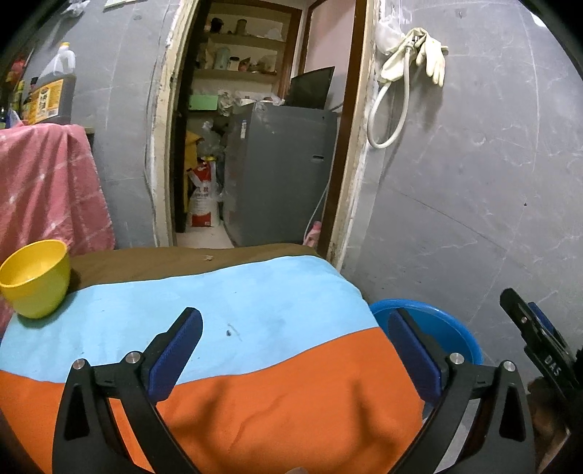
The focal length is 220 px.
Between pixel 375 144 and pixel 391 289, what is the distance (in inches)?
22.45

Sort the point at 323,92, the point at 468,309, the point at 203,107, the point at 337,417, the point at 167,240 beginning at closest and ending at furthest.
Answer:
the point at 337,417, the point at 468,309, the point at 167,240, the point at 323,92, the point at 203,107

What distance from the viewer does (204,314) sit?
22.9 centimetres

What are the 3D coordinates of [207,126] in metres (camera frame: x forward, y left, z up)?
(1.346, 0.608, 0.852)

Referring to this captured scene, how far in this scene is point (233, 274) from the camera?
279mm

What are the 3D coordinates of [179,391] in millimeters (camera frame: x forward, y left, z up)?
(140, 95, -122)

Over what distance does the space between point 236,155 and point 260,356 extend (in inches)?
44.89

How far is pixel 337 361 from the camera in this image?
0.178 m

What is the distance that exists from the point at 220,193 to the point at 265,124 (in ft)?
2.477

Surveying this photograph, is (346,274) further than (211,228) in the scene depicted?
No

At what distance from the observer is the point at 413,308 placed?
0.433m

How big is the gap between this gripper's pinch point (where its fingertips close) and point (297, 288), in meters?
0.134

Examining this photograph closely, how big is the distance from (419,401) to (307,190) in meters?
1.147

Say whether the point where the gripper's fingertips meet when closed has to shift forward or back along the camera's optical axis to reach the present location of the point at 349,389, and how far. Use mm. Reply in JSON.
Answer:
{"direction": "forward", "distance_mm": 25}

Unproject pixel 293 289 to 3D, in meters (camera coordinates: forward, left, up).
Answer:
(0.261, 0.000, -0.051)

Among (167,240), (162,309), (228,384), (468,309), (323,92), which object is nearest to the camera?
(228,384)

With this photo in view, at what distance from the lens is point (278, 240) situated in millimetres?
1293

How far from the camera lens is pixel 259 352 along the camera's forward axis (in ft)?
0.640

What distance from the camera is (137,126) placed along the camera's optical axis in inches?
18.05

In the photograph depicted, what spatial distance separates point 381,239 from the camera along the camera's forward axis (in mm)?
893

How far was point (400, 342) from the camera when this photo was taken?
0.302ft

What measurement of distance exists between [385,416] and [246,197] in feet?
3.532

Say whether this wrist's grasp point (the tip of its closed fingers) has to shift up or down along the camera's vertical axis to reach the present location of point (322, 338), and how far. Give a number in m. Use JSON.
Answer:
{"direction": "down", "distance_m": 0.054}

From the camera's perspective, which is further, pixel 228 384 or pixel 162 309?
pixel 162 309

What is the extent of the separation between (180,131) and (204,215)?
629 mm

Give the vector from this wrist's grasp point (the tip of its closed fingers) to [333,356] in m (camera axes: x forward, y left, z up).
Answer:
(0.053, -0.037, -0.065)

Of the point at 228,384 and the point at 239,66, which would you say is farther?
the point at 239,66
